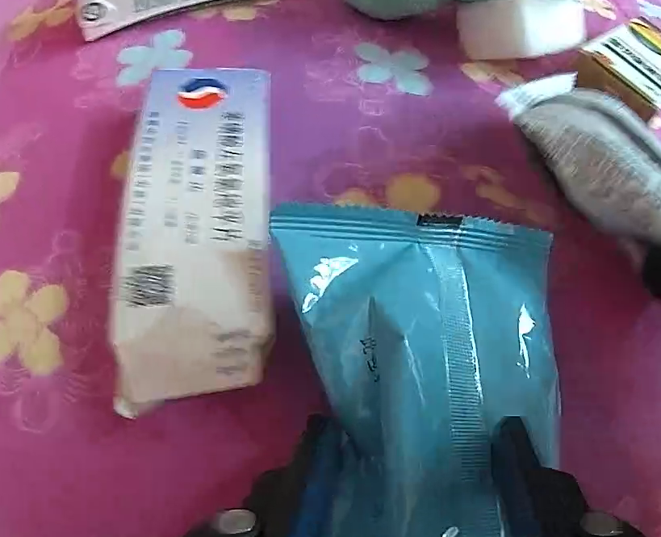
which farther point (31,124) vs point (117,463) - Point (31,124).
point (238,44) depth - 21.6 cm.
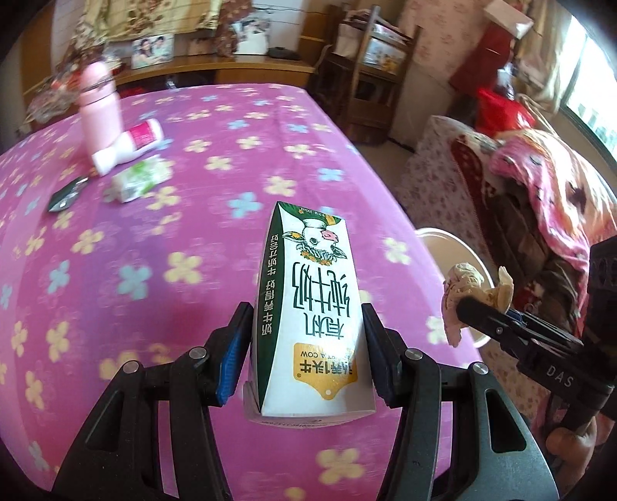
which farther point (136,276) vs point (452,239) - Point (452,239).
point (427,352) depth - 20.2 cm.
